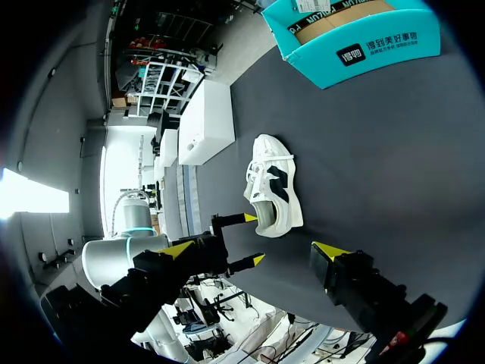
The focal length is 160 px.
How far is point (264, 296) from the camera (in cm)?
52.5
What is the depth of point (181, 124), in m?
0.829
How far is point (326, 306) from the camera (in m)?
0.326
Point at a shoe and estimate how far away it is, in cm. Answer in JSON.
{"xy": [275, 194], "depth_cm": 37.6}
